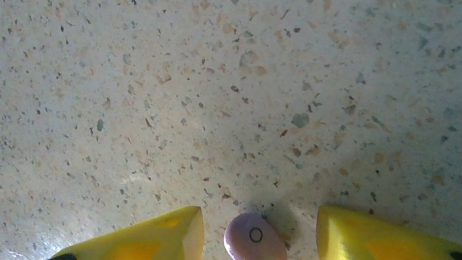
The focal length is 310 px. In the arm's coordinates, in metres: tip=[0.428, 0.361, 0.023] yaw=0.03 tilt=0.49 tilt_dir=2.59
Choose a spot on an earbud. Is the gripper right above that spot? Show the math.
Earbud: pixel (252, 242)
Spot straight below the gripper: (264, 214)
Error right in the image ≈ -0.002 m
Error up in the image ≈ -0.007 m
Image right, in the arm's axes = (cos(yaw), sin(yaw)) = (cos(0.03), sin(0.03)) = (1.000, 0.030)
Image up, in the arm's axes = (-sin(yaw), cos(yaw)) = (-0.030, 1.000)
Move = error right * image right + error up * image up = -0.002 * (1.000, 0.030) + (-0.007) * (-0.030, 1.000) = (-0.002, -0.007) m
New position = tip + move = (0.428, 0.361) + (-0.002, -0.007) = (0.426, 0.354) m
Distance to move = sqrt((-0.002)^2 + (-0.007)^2) = 0.007 m
Lined up (within 0.02 m)? 0.007 < 0.02, so yes
